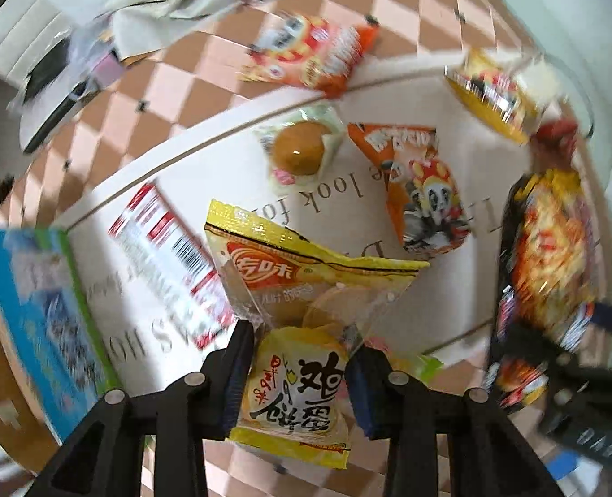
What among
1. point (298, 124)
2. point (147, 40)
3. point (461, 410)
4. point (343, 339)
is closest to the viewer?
point (461, 410)

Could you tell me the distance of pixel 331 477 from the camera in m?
0.197

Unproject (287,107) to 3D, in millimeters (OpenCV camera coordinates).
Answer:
(-14, -108, 192)

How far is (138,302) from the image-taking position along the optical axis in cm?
20.0

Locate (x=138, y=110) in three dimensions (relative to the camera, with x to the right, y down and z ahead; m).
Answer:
(-0.151, -0.128, 0.196)

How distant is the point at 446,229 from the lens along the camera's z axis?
0.516 feet

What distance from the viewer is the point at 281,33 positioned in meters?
0.180

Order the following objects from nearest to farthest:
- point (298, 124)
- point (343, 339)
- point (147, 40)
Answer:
point (343, 339) < point (298, 124) < point (147, 40)

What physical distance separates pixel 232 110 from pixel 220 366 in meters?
0.188

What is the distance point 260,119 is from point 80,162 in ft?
0.632

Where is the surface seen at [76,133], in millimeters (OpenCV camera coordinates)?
(-242, -126, 198)

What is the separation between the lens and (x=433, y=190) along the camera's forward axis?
15.8 cm

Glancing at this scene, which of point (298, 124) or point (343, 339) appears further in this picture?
point (298, 124)

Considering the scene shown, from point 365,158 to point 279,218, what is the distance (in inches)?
2.99

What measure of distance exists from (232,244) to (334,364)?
0.054 metres

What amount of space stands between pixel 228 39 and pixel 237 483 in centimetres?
43.2

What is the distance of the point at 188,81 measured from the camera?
0.193m

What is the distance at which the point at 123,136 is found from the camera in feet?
0.646

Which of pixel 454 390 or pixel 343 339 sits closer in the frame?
pixel 343 339

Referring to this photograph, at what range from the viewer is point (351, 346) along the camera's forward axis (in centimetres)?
9.3

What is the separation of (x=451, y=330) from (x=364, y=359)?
141 mm

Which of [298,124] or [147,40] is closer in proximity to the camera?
[298,124]

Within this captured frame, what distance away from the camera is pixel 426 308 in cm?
19.1
